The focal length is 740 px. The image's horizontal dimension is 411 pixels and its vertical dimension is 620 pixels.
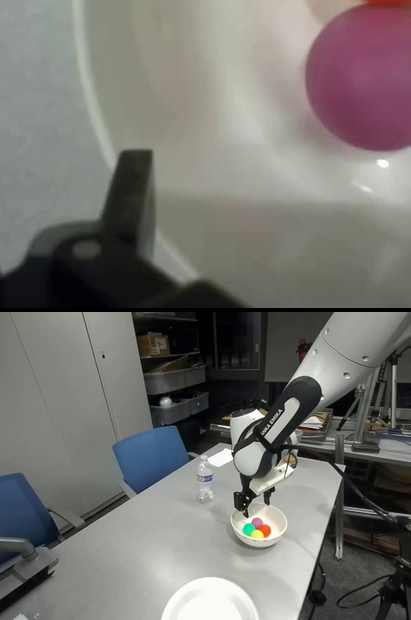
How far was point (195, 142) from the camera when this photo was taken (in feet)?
0.605

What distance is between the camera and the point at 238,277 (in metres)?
0.178

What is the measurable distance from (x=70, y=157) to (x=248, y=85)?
0.081m

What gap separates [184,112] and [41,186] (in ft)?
0.318

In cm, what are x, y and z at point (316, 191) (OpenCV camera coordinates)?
(3.1, 1.0, 20.6)

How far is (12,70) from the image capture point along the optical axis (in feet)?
0.810

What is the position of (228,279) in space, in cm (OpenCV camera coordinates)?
(0.5, 2.9, 17.6)

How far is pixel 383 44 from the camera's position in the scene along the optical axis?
180 mm

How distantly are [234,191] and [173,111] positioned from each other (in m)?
0.027

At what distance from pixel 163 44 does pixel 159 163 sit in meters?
0.029

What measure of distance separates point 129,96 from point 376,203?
8.3cm

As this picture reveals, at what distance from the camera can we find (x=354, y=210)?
20.8 centimetres

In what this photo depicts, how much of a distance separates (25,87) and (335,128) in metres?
0.112

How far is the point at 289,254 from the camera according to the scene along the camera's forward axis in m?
0.189

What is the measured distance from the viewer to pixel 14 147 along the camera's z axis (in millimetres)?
258

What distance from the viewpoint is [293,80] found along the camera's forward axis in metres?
0.212

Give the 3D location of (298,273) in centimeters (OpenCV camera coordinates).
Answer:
(2.3, 2.9, 18.7)

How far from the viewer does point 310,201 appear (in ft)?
0.668
